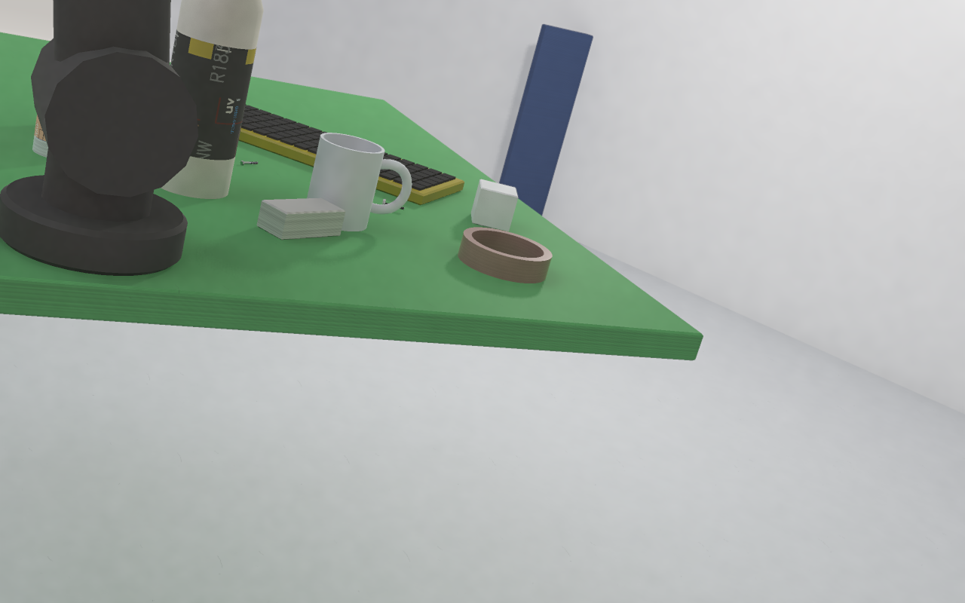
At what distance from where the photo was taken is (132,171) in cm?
86.1

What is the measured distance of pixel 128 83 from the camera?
83.4cm

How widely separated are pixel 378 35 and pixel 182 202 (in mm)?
3979

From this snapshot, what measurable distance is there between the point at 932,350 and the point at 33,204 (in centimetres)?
336.5

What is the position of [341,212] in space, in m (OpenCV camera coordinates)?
(-0.137, -0.086, 1.109)

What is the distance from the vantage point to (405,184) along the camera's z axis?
116.7 cm

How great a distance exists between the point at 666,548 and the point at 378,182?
1288 mm

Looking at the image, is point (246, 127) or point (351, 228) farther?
point (246, 127)

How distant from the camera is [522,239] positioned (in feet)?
3.927

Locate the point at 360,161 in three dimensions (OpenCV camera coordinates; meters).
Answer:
(-0.119, -0.136, 1.120)

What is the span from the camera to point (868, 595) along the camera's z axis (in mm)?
2361

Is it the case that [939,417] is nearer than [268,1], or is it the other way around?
[939,417]

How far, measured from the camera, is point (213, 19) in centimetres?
106.0

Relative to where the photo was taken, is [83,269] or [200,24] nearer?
[83,269]

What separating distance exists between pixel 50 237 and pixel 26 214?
2.7cm

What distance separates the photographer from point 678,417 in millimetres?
3013

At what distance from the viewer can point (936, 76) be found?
3.609 metres

